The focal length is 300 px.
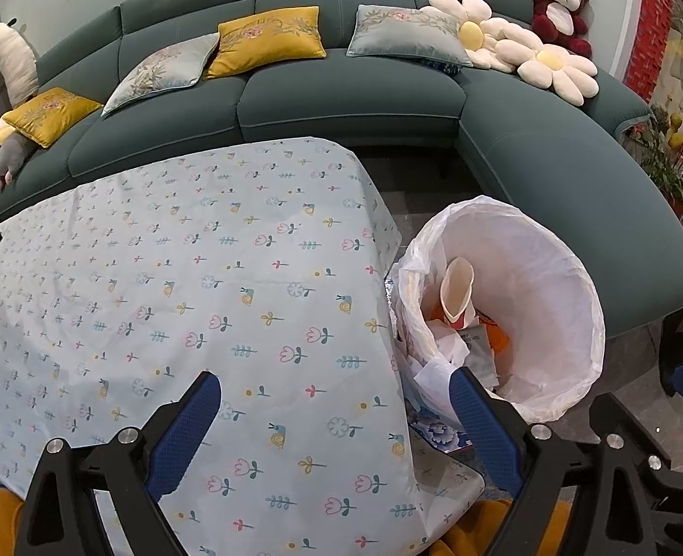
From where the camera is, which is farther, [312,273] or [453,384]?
[312,273]

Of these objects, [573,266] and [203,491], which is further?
[573,266]

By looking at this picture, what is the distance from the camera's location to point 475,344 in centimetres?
39.3

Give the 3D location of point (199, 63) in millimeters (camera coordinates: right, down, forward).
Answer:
(-499, -775, 782)

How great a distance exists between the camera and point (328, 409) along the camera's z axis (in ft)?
0.751

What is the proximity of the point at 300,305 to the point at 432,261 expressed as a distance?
155mm

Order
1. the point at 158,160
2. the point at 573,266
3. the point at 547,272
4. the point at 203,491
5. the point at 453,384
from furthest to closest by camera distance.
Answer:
the point at 158,160 → the point at 547,272 → the point at 573,266 → the point at 203,491 → the point at 453,384

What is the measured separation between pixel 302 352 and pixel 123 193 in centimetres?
43.2

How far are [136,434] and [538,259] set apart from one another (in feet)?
1.398

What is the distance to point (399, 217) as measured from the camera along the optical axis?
0.970 m

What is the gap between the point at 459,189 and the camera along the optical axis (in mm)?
1060

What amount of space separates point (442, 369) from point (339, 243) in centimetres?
17.4

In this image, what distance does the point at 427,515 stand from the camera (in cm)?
19.9

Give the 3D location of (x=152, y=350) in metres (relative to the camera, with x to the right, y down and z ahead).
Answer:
(-0.190, 0.072, 0.253)

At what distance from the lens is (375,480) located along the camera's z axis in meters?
0.194

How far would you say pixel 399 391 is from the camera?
239 millimetres

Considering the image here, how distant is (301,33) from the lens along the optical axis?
790 mm

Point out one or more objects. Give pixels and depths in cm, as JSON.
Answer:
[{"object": "table", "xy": [161, 271], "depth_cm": 30.9}]
